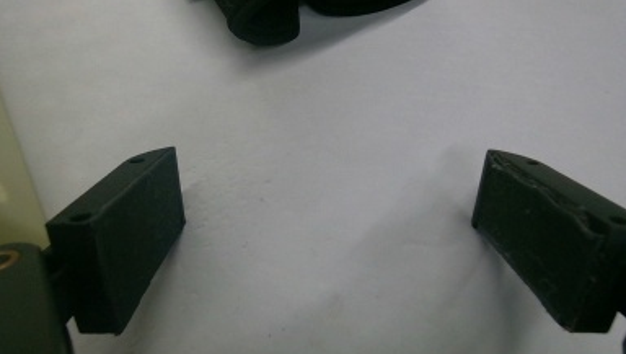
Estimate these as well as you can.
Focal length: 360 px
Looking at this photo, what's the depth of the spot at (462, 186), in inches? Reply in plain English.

Maybe 4.3 inches.

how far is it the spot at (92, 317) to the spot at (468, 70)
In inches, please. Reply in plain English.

Around 5.3 inches, point to point.

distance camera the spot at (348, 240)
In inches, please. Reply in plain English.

Looks like 3.9 inches.

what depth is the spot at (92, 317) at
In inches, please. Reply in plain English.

That's 2.6 inches.

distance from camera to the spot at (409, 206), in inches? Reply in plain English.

Roughly 4.1 inches.

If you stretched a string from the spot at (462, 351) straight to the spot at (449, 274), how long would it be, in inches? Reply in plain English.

~0.7 inches

